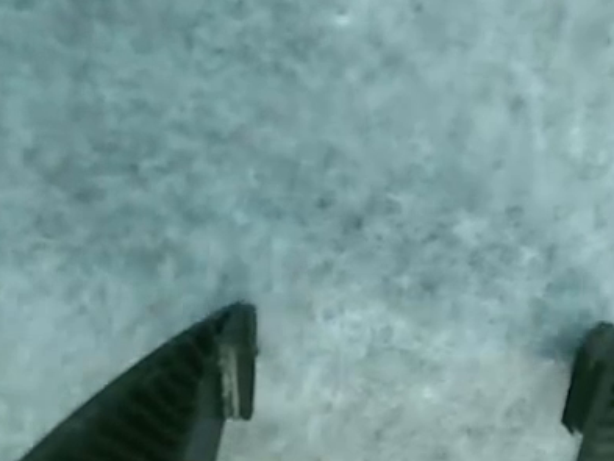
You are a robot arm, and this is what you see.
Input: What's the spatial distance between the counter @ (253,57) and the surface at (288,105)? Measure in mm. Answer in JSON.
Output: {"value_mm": 8}
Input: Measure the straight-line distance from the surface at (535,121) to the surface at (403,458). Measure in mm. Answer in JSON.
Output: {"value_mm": 65}
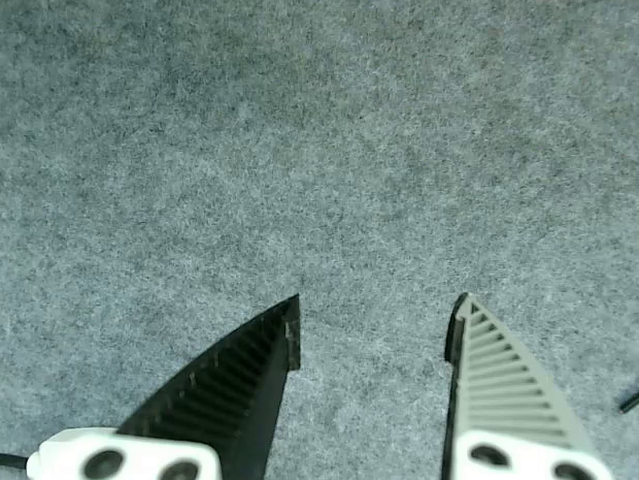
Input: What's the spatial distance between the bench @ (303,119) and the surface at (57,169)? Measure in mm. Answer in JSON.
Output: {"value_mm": 113}
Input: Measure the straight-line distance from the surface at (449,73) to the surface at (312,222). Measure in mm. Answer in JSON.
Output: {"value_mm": 85}
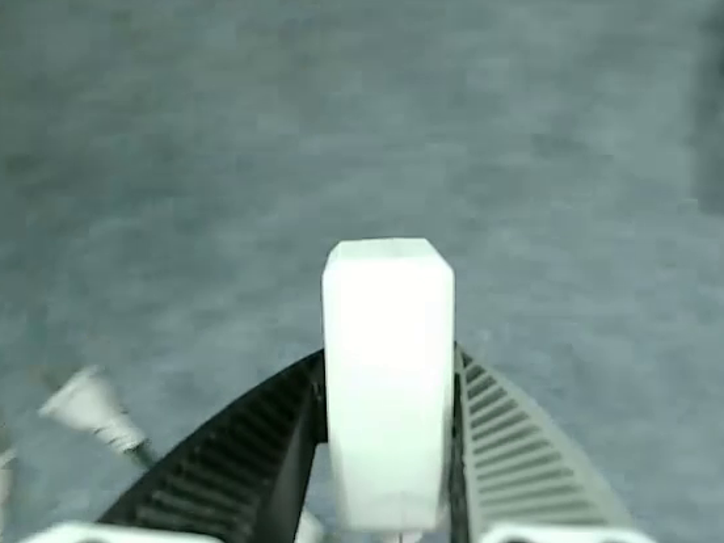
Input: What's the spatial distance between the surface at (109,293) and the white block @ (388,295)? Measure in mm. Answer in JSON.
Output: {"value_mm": 166}
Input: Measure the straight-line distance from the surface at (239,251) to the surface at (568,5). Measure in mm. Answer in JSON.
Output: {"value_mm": 135}
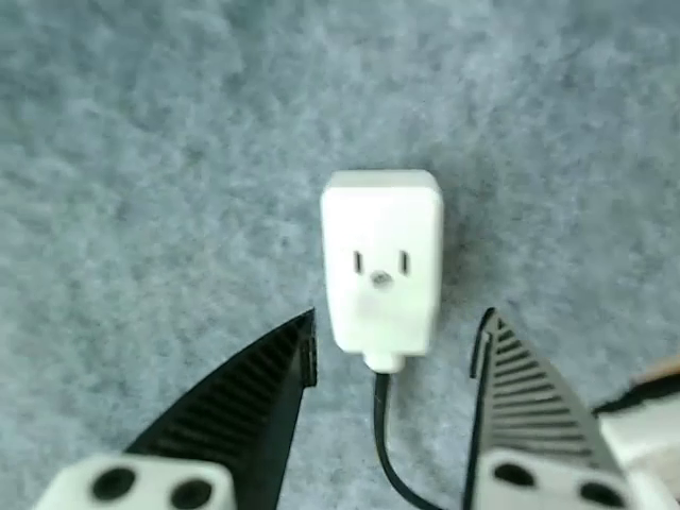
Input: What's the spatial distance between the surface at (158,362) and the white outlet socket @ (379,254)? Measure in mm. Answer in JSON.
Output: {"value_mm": 90}
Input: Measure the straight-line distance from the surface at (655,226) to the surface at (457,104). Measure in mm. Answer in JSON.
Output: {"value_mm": 70}
